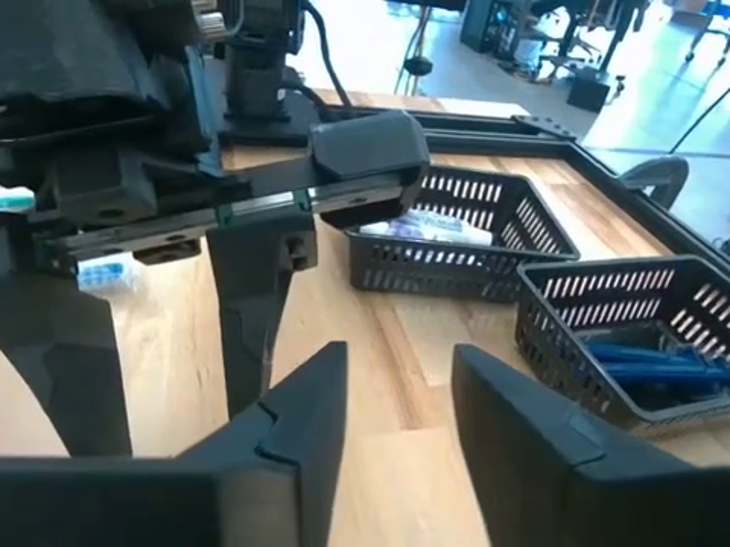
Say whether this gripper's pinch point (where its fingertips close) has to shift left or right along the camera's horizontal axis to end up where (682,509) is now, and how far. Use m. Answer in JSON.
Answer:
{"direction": "right", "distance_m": 0.017}

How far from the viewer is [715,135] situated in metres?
3.662

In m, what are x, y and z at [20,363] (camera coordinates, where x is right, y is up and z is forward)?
(-0.096, -0.025, 0.136)

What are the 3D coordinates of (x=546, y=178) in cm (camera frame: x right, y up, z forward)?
(20.0, 10.4, 54.2)

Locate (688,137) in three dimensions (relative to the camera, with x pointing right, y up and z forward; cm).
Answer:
(236.1, 99.3, 359.0)

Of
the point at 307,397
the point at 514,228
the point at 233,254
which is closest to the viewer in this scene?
the point at 307,397

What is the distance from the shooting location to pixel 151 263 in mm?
184

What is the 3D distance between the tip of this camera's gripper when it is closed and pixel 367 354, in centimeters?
18.3

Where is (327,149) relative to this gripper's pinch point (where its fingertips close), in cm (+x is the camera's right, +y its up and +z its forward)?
(-2.1, 5.4, 3.2)

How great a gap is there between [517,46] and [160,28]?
16.141ft

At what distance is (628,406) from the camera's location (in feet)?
0.717

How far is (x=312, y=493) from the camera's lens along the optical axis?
0.069 metres

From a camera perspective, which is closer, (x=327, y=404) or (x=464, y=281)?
(x=327, y=404)

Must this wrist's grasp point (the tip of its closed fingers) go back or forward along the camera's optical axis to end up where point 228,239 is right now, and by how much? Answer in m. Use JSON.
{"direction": "forward", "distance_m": 0.027}

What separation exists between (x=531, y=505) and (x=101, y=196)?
0.121 m

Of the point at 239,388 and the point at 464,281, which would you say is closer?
the point at 239,388

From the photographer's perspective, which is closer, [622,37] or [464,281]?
[464,281]

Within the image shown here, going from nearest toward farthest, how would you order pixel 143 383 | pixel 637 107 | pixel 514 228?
pixel 143 383 < pixel 514 228 < pixel 637 107

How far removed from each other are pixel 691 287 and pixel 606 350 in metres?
0.094

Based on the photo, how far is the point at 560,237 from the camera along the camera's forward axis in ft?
1.096

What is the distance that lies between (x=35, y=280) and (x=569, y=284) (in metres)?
0.282

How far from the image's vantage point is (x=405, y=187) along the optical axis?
0.523 feet

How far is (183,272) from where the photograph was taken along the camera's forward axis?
0.319m

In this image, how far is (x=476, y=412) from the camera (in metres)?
0.090

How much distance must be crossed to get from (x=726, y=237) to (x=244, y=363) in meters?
3.022

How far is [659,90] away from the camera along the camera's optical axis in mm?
4571

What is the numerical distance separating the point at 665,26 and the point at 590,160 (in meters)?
5.378
